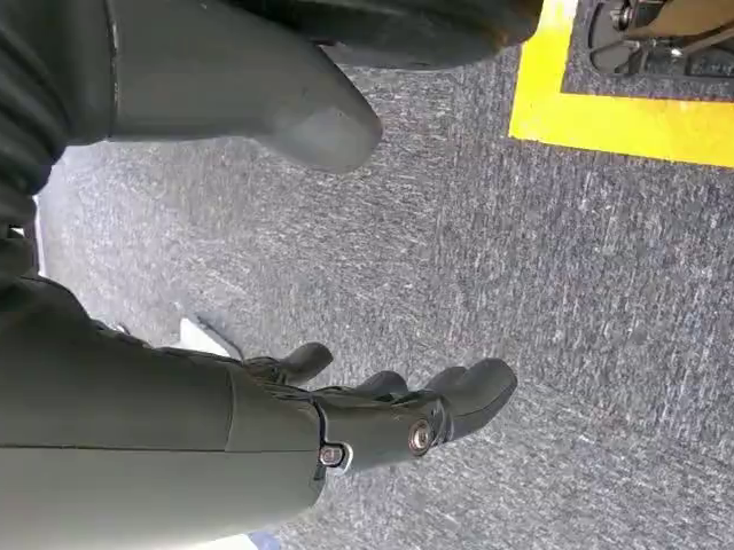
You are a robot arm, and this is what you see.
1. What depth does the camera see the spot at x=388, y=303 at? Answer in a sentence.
The spot at x=388, y=303 has a depth from the camera of 88 cm.
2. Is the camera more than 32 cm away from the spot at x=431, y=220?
yes
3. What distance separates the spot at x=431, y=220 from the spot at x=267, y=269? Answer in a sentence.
The direct distance between the spot at x=431, y=220 and the spot at x=267, y=269 works out to 49 cm.
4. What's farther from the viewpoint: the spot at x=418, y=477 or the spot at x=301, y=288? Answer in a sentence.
Ranking the spot at x=418, y=477 and the spot at x=301, y=288 by depth, the farther comes out as the spot at x=301, y=288.
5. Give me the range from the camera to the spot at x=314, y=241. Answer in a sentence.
The spot at x=314, y=241 sits 101 cm from the camera.
